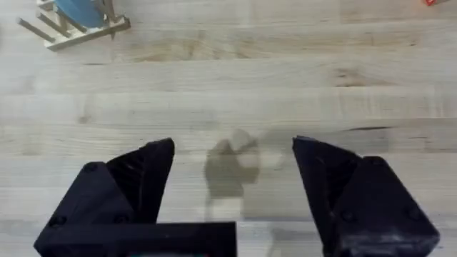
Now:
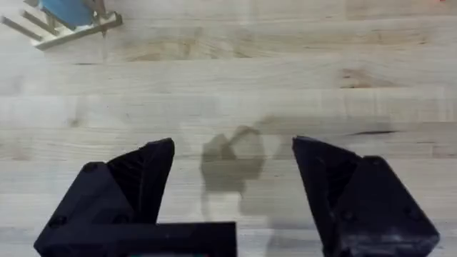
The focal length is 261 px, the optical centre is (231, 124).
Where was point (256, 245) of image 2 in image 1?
[256, 237]
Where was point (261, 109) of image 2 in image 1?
[261, 106]
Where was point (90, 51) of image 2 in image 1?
[99, 52]
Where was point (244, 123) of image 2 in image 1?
[244, 120]
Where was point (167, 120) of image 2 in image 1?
[171, 117]
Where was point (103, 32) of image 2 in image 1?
[112, 34]
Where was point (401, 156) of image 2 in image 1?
[395, 151]
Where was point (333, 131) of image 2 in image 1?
[329, 127]
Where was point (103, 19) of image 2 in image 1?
[113, 22]
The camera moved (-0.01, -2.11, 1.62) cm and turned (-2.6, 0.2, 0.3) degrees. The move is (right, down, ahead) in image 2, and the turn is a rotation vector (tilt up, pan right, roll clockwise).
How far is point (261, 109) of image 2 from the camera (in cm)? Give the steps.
Match in image 1: (261, 106)
Lens distortion: small
Corrected for the turn = (261, 106) rotated by (2.6, -0.2, -0.3) degrees = (260, 94)
Shift in y = 94 - 109 = -15 px
Pixels from centre = 94 - 124 = -30 px
Depth = (focal length · move down - pixels from centre · move ahead) / shift = (261 · (-2.11) - (-30) · 1.62) / (-15) = (-550.71 - (-48.6)) / (-15) = -502.11 / (-15) = 33.5 cm
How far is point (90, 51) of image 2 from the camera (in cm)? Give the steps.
Match in image 1: (99, 52)
Lens distortion: small
Corrected for the turn = (99, 52) rotated by (2.6, -0.2, -0.3) degrees = (96, 40)
Shift in y = 40 - 51 = -11 px
Pixels from centre = 40 - 124 = -84 px
Depth = (focal length · move down - pixels from centre · move ahead) / shift = (261 · (-2.11) - (-84) · 1.62) / (-11) = (-550.71 - (-136.08)) / (-11) = -414.63 / (-11) = 37.7 cm
